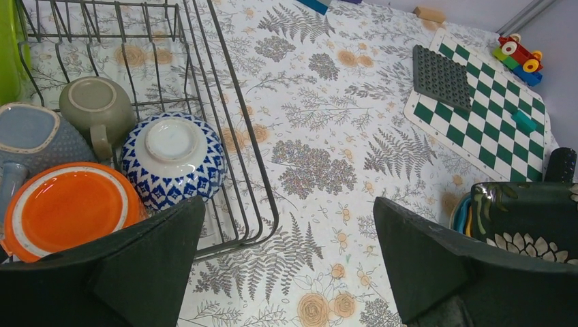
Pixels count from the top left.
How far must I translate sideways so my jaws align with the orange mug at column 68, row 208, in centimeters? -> 16.0 cm to the left.
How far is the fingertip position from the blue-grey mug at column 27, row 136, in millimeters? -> 212 mm.
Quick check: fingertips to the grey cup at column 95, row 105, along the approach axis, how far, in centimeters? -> 14.3 cm.
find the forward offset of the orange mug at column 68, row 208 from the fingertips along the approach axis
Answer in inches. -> 1.2 in.
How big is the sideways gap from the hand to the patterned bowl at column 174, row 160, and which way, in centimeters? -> 10.9 cm to the left.
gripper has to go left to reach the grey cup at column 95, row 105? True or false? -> True.
